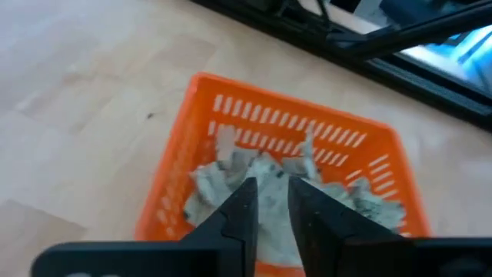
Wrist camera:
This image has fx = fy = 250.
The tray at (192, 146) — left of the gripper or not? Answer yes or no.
Yes.
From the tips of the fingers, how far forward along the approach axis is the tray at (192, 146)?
In the pointing direction, the distance still to close between the jaws and the tray at (192, 146) is 5.8 cm.
